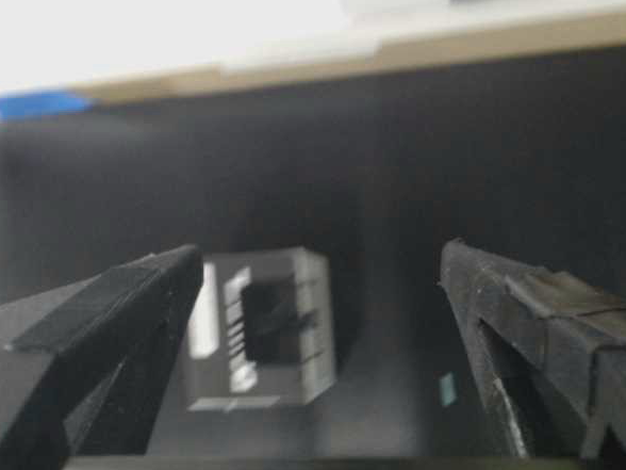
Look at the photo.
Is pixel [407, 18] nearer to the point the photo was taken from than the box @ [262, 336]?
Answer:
Yep.
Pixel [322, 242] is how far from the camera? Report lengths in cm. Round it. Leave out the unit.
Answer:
32
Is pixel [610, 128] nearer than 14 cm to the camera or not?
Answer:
Nope.
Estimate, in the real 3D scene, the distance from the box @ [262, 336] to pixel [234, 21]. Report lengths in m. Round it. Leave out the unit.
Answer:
0.11
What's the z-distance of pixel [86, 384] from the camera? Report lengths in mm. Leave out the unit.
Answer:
94
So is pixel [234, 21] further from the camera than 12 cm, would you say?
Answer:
Yep.
